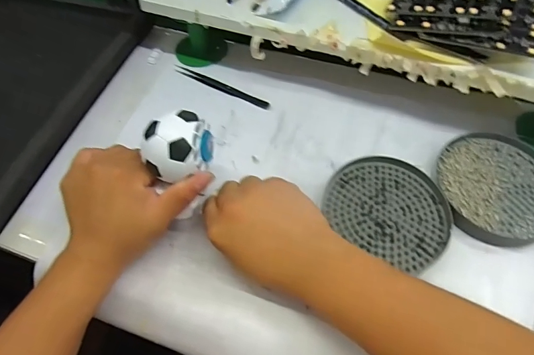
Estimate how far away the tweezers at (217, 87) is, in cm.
48.8
